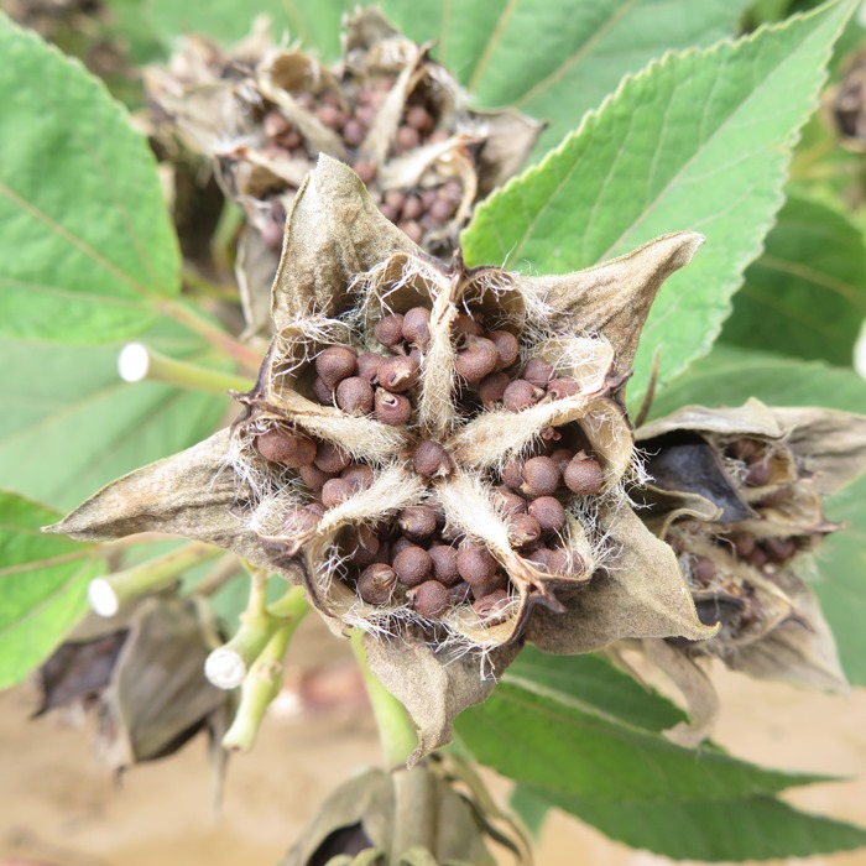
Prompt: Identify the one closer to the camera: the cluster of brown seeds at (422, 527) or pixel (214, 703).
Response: the cluster of brown seeds at (422, 527)

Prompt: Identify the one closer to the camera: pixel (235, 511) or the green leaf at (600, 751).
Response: pixel (235, 511)

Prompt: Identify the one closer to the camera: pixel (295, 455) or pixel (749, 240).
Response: pixel (295, 455)

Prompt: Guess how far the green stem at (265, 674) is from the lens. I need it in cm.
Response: about 12.7 cm

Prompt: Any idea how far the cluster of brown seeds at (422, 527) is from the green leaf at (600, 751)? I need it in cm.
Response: about 5.8 cm

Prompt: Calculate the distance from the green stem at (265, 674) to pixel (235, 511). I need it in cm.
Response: about 2.5 cm

